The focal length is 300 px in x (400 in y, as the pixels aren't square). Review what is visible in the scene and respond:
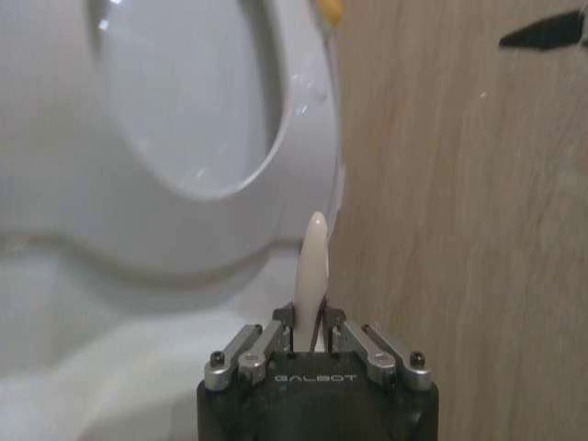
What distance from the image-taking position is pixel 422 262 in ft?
2.112

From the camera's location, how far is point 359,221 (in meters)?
0.769

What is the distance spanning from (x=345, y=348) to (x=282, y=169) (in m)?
0.227

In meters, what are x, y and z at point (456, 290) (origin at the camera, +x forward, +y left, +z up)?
(0.589, -0.315, -0.097)

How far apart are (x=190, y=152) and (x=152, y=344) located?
6.46 inches

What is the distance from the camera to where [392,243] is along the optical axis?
0.697 m

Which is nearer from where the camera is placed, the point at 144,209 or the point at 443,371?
the point at 144,209

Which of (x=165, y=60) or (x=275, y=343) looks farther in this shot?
(x=165, y=60)

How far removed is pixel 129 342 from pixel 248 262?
0.137 meters

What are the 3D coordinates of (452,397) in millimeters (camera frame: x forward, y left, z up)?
(584, -306, -254)

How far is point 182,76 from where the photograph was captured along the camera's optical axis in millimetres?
356

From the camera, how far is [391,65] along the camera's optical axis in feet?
2.370

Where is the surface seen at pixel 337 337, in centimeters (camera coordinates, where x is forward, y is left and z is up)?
(16.1, -2.2, -4.5)

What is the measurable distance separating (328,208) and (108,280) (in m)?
0.261

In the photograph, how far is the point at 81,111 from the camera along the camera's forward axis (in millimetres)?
232

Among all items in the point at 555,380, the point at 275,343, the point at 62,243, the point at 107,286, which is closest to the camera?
the point at 275,343

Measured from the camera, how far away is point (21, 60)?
0.220 metres

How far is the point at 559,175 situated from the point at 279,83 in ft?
1.537

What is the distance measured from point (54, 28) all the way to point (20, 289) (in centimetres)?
15.4

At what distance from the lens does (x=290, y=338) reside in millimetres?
174

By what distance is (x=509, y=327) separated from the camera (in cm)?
52.0

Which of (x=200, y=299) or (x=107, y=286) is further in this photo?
(x=200, y=299)

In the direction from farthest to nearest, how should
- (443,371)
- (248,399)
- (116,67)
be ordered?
(443,371) > (116,67) > (248,399)
